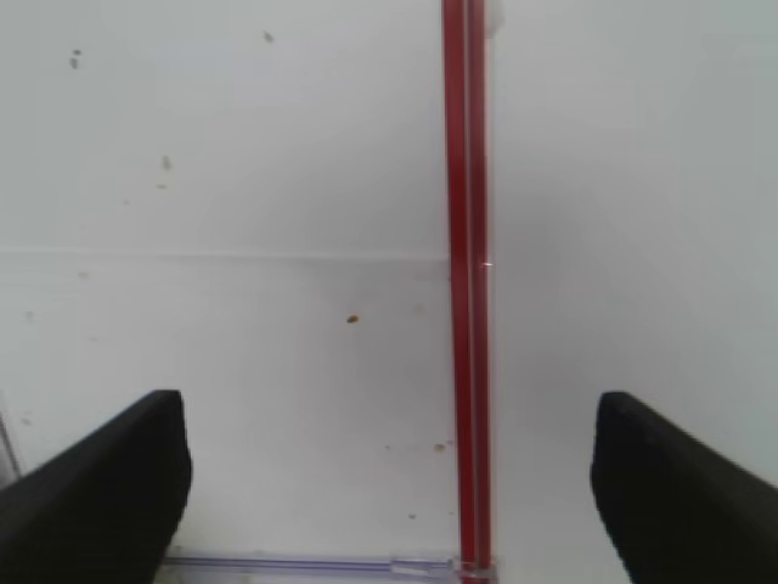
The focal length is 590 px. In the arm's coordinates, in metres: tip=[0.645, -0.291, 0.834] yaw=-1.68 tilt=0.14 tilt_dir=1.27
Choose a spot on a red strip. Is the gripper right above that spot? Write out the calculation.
Red strip: at (463, 346)
Where the gripper would land: (419, 314)
Gap right in the picture ≈ 0.013 m
Gap up in the picture ≈ -0.011 m
Picture right, in the arm's axes = (cos(yaw), sin(yaw)) = (cos(-1.68), sin(-1.68)) = (-0.109, -0.994)
Picture up, in the arm's axes = (-sin(yaw), cos(yaw)) = (0.994, -0.109)
Move = gap right × picture right + gap up × picture up = 0.013 × (-0.109, -0.994) + (-0.011) × (0.994, -0.109) = (-0.012, -0.012) m
Goal = tip + move = (0.645, -0.291) + (-0.012, -0.012) = (0.633, -0.303) m
Distance to move = √((-0.012)² + (-0.012)²) = 0.017 m
Lined up (within 0.02 m)? 0.017 < 0.02, so yes
